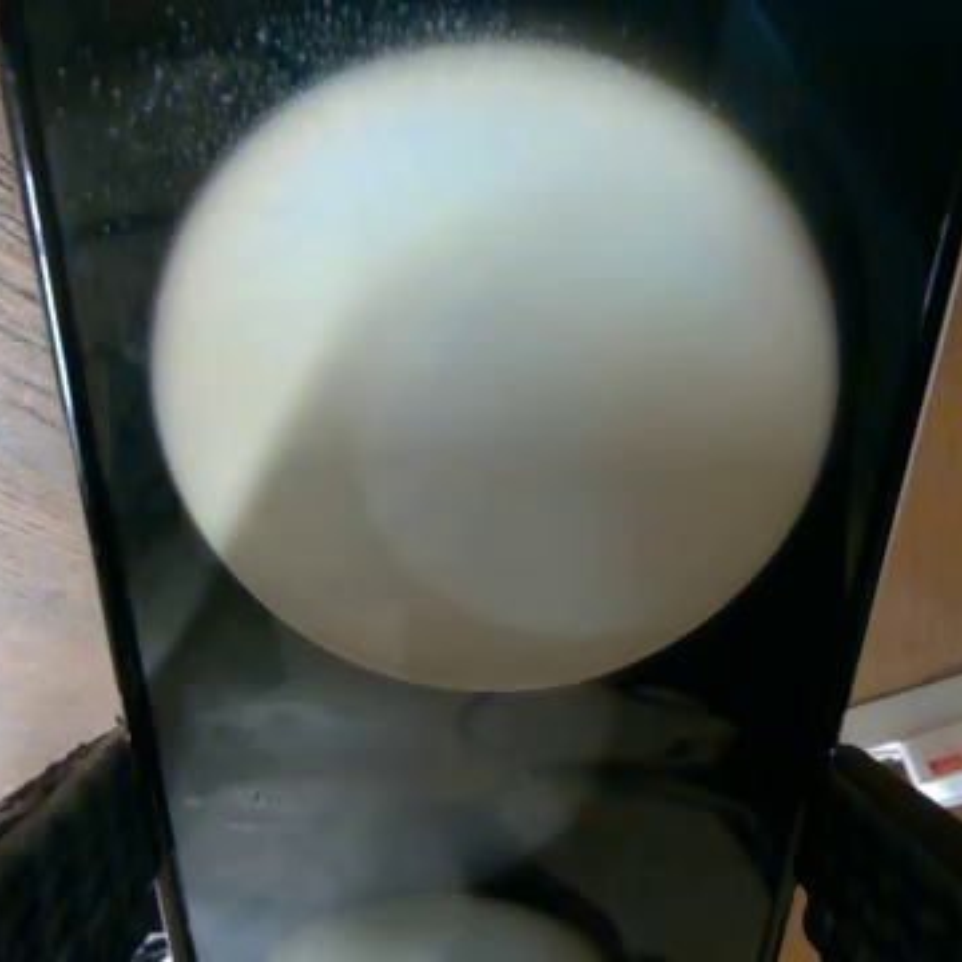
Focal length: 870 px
<question>how do i move the hand so it points straight at the phone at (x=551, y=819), left/right and up/down
Report lengths in millimetres. Leave out the unit. Count right and down as positive.</question>
<answer>7, 1</answer>
<question>How far into the scene is the phone, counting from the camera, in millimetres? Leave out the unit.</question>
<answer>93</answer>
